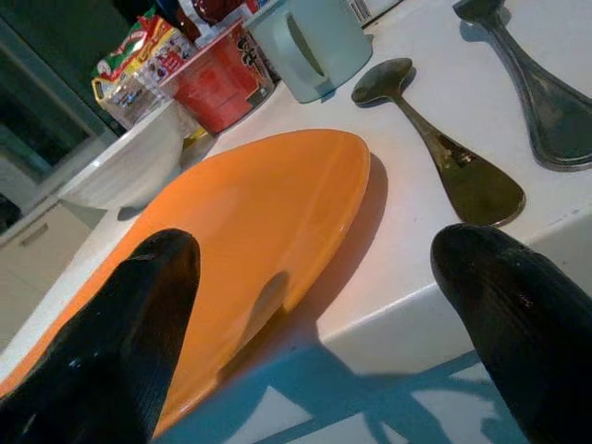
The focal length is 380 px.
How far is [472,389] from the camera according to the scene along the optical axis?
0.15 m

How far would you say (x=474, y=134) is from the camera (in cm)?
14.7

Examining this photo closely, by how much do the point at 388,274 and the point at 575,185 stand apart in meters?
0.06

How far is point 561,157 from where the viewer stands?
0.363 feet

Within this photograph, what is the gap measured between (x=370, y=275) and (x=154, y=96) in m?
0.48

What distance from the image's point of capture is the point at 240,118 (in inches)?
17.57

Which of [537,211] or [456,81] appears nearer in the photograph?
[537,211]

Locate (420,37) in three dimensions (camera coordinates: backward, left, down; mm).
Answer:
(-273, -92, -133)

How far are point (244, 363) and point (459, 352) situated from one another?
7.1cm

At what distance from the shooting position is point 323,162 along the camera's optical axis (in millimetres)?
196

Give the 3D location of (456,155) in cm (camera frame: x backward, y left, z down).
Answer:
(-14.1, -6.1, -2.3)

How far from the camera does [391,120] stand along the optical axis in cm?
20.1

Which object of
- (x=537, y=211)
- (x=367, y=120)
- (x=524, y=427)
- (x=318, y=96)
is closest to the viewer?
(x=524, y=427)

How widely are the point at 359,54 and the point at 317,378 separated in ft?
0.86

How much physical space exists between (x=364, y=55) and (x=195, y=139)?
11.97 inches

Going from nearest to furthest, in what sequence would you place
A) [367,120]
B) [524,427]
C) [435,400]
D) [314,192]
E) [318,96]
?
[524,427] → [435,400] → [314,192] → [367,120] → [318,96]

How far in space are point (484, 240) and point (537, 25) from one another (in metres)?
0.16

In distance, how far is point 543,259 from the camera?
0.239 feet

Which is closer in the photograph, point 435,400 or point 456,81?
point 435,400

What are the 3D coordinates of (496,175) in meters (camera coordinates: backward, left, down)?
(-0.121, -0.066, -0.014)

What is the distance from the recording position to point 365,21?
403 millimetres

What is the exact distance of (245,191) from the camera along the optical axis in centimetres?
24.9

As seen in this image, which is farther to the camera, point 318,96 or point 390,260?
point 318,96
